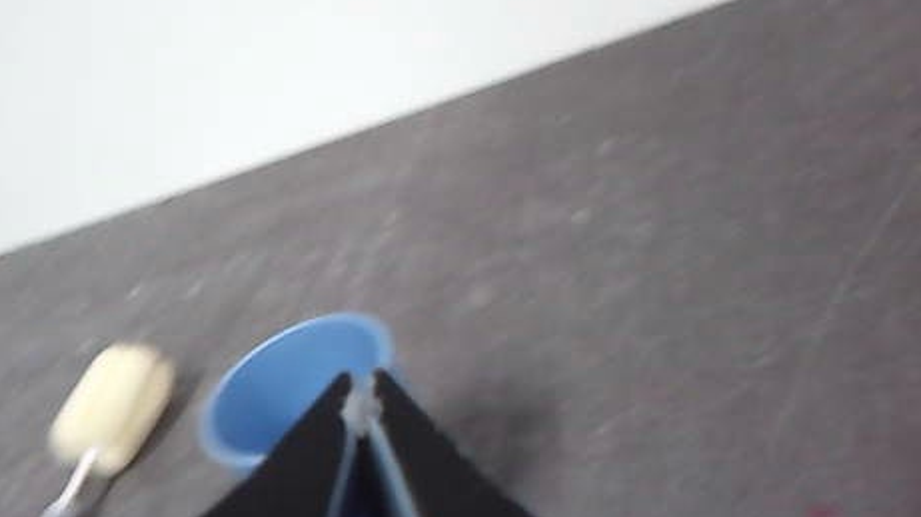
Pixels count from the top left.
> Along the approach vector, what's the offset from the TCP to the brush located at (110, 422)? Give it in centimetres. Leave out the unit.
34.0
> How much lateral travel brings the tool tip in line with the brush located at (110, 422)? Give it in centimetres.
left: 14.9
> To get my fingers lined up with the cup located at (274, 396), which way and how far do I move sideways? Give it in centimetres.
left: 3.8
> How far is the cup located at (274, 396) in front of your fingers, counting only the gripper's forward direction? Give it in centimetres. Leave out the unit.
22.1
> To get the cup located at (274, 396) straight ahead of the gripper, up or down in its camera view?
down
